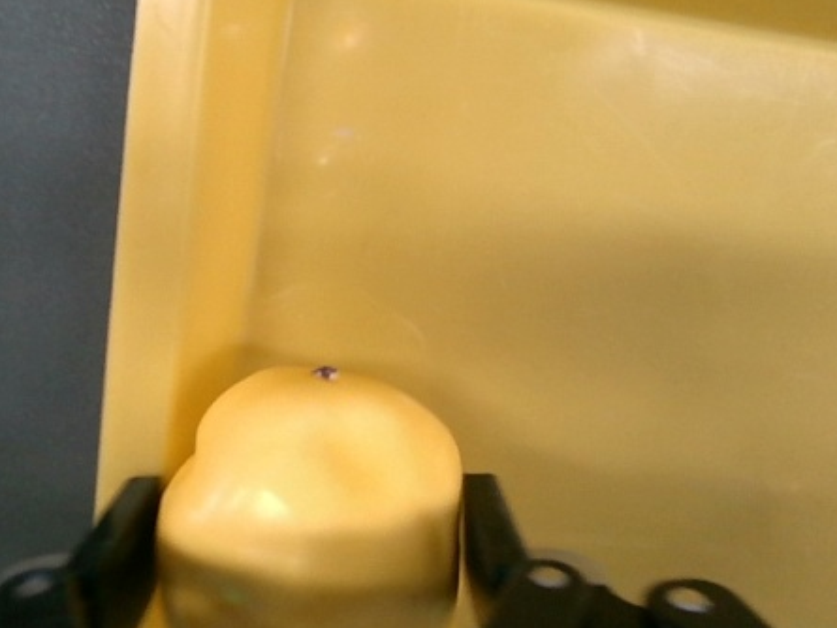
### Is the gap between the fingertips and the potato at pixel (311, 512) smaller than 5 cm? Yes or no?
yes

